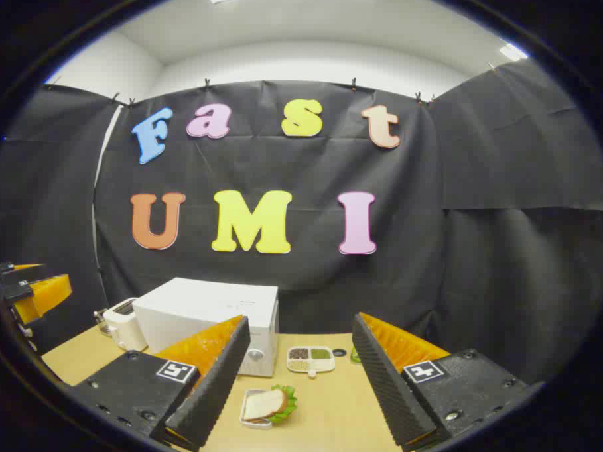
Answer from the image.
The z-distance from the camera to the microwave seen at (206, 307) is 50.9 centimeters.
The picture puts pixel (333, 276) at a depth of 88.6 centimeters.
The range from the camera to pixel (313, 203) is 90.8 centimeters.
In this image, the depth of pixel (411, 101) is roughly 88.4 centimeters.
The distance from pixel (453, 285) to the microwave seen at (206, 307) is 100.5 centimeters.
